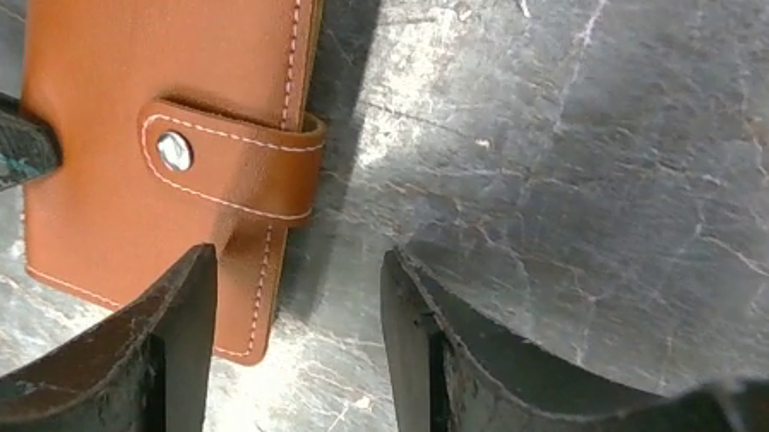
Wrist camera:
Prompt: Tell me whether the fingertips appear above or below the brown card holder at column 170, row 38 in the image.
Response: Below

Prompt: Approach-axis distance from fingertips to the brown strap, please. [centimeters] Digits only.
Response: 1.1

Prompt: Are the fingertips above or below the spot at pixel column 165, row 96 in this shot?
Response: Below

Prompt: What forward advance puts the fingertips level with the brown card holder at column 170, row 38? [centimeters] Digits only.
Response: 3.4

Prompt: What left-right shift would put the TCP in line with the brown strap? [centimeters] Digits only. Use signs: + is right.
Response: -0.9

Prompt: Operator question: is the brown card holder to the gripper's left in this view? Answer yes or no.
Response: Yes

